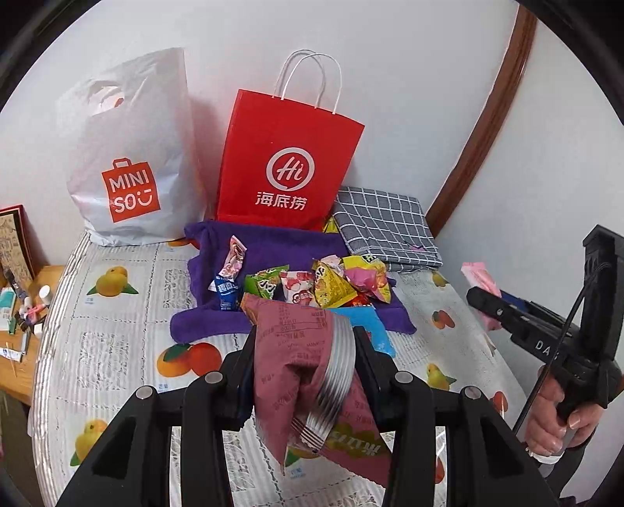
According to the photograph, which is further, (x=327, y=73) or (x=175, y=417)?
(x=327, y=73)

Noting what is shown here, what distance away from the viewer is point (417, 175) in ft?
2.05

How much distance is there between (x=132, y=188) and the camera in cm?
27.9

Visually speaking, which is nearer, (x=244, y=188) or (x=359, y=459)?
(x=359, y=459)

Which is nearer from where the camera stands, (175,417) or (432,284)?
(175,417)

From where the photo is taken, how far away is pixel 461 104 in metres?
0.46

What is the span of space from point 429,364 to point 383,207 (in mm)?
420

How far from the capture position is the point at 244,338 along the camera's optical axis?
30.0 centimetres

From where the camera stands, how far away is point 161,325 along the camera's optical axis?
0.871 feet

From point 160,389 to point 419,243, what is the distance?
0.66 m

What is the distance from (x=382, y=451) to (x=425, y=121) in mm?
689

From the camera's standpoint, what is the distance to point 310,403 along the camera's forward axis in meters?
0.07

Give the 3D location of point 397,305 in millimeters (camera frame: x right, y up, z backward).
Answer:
(157, -62, -399)

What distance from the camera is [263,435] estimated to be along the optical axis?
70mm

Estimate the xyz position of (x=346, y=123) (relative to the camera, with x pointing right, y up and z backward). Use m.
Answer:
(0.068, 0.255, -0.354)

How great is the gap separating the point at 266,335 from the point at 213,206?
1.465 feet

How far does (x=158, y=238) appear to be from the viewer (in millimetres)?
364

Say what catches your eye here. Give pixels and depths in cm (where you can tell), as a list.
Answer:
- crumpled maroon snack packet (300,363): 7.8 cm
- red paper bag (289,168): 38.4 cm
- white plastic bag (129,156): 23.5 cm
- wooden bedside table (14,373)
- purple towel (273,246): 45.6 cm
